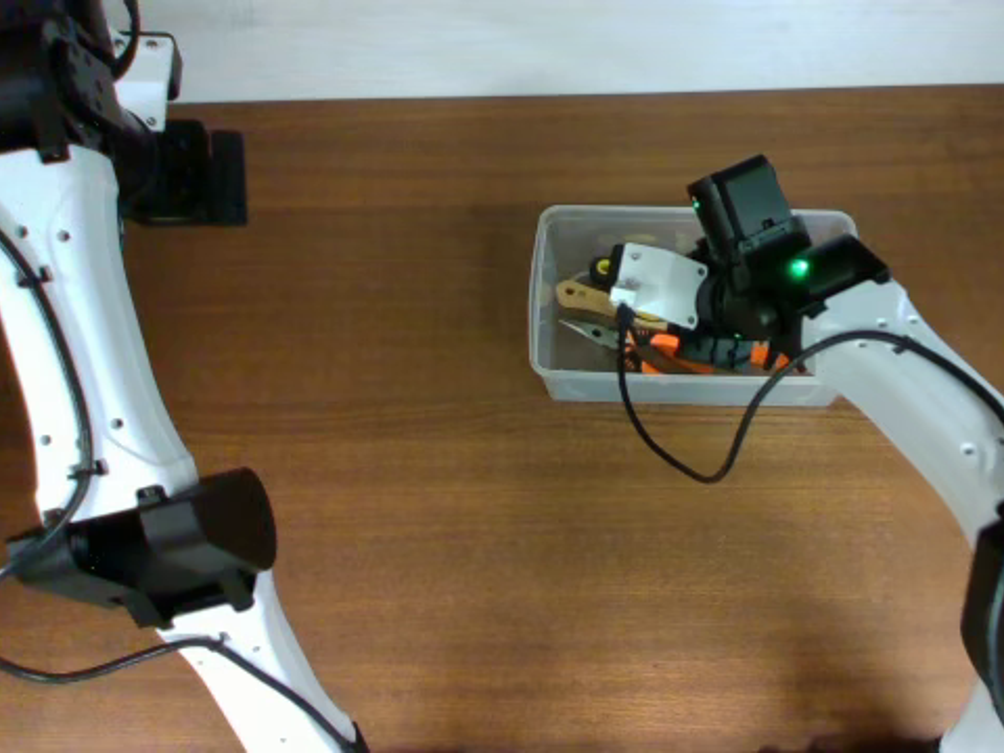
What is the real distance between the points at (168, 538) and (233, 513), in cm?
5.3
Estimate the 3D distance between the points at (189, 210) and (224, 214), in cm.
2.7
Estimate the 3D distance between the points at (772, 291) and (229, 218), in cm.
37.4
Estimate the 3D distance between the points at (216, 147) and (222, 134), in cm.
1.0
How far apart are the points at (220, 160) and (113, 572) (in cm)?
29.0
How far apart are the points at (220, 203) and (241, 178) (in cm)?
2.2
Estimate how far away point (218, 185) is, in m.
0.657
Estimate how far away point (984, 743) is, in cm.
61.5
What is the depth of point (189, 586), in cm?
54.2
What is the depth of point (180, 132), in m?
0.635
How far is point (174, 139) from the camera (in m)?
0.634
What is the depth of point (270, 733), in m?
0.619
